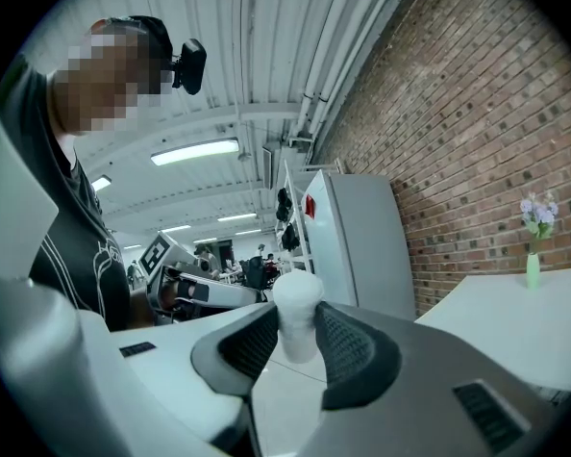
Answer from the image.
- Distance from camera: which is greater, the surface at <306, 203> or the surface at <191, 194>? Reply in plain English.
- the surface at <191, 194>
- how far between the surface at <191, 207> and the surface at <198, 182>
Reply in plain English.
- About 1.12 metres.
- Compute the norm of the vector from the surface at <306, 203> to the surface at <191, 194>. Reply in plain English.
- About 3.23 metres.
